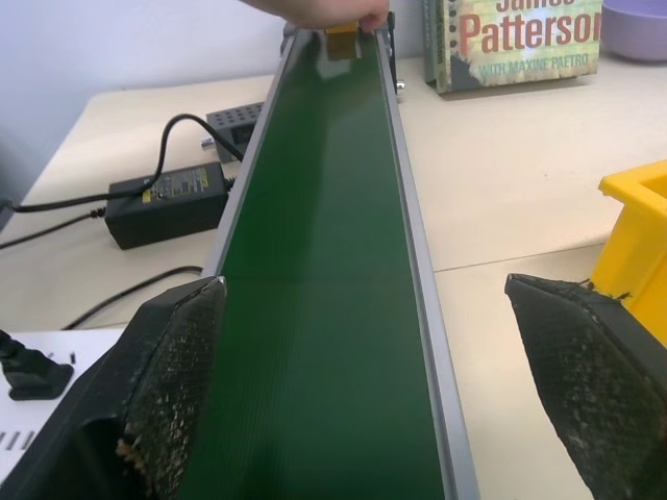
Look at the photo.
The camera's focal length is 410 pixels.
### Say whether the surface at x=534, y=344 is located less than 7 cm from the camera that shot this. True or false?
False

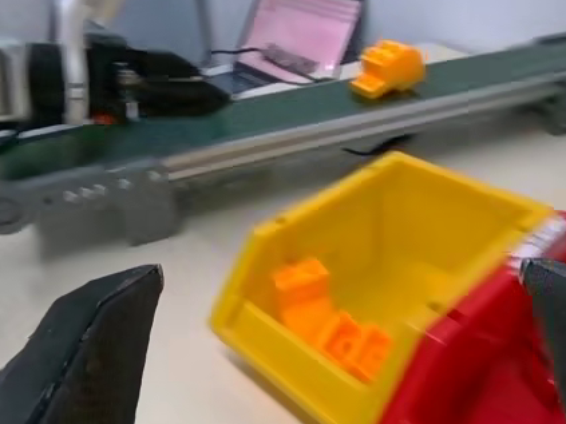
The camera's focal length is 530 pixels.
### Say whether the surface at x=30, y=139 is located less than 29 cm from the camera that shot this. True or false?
False

